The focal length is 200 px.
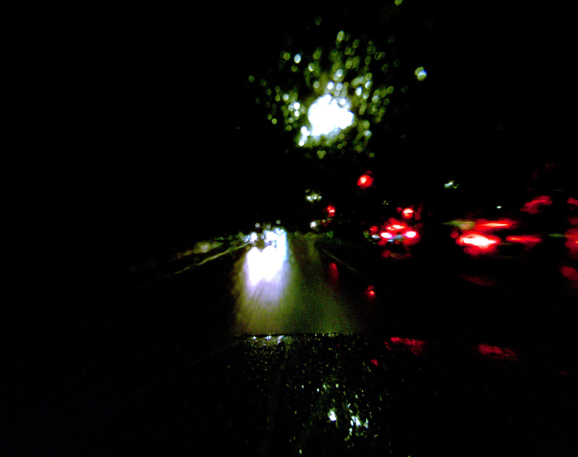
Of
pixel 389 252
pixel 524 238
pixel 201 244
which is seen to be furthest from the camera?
pixel 201 244

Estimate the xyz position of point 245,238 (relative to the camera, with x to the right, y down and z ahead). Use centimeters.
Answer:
(-563, 125, 2612)

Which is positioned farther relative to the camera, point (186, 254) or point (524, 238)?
point (186, 254)

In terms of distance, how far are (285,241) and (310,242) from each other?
15.0 feet

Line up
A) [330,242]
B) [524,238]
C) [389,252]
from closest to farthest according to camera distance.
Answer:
[524,238]
[389,252]
[330,242]

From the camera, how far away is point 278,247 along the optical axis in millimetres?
17123

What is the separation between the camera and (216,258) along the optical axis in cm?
1205

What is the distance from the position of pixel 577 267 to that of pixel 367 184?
55.0 feet

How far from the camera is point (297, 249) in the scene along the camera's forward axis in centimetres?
1506

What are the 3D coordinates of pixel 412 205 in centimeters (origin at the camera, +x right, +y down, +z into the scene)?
(1371, -249, 2282)

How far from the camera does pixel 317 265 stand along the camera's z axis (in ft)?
28.5

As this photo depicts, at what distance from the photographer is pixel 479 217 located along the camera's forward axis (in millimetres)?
56476

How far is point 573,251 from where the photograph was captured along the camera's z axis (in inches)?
246

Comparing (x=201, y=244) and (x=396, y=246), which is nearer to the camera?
(x=396, y=246)

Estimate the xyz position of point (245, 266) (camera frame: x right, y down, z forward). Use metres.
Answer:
(-2.01, 1.73, 9.17)

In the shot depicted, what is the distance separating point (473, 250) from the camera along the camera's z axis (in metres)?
6.06

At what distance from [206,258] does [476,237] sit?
1150 cm

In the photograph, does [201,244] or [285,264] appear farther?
[201,244]

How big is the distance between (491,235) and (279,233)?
29950 mm

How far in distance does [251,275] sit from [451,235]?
7.21 metres

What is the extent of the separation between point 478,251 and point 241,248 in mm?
15494

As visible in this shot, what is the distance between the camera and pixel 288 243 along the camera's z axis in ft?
68.5

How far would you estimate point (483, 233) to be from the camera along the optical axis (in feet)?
20.4
